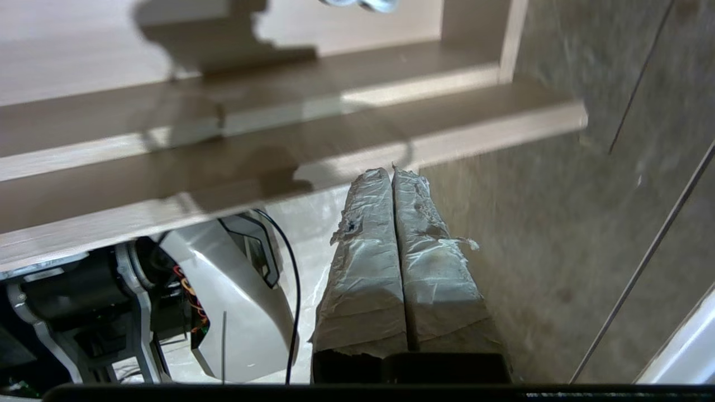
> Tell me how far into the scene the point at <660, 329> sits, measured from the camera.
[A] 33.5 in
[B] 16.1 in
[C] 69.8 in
[B] 16.1 in
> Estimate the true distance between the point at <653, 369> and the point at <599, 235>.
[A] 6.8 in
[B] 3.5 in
[A] 6.8 in
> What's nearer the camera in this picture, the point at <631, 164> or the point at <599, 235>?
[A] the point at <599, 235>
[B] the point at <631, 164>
[B] the point at <631, 164>
